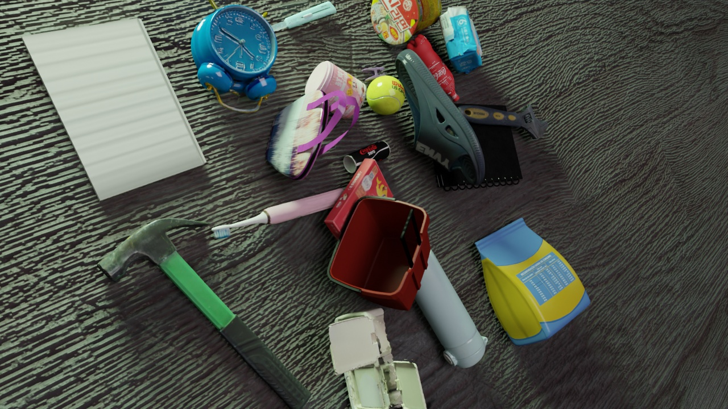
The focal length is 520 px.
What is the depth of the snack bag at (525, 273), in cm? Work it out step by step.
Edges: (497, 230), (554, 334)
True size parallel to the image plane ≈ 22.4 cm
Size in pixels = sqrt((554 - 497)^2 + (334 - 230)^2) = 119 px
Distance = focal length * true size / size in pixels = 520 * 22.4 / 119 = 97.9 cm
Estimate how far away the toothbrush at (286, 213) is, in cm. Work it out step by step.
Edges: (211, 231), (340, 195)
True size parallel to the image plane ≈ 19.3 cm
Size in pixels = sqrt((340 - 211)^2 + (231 - 195)^2) = 134 px
Distance = focal length * true size / size in pixels = 520 * 19.3 / 134 = 74.9 cm
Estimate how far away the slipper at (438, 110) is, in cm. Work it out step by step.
Edges: (395, 62), (483, 179)
True size parallel to the image plane ≈ 25.4 cm
Size in pixels = sqrt((483 - 395)^2 + (179 - 62)^2) = 146 px
Distance = focal length * true size / size in pixels = 520 * 25.4 / 146 = 90.5 cm
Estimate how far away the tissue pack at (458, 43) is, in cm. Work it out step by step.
Edges: (451, 6), (468, 72)
True size parallel to the image plane ≈ 13.0 cm
Size in pixels = sqrt((468 - 451)^2 + (72 - 6)^2) = 68 px
Distance = focal length * true size / size in pixels = 520 * 13.0 / 68 = 99.4 cm
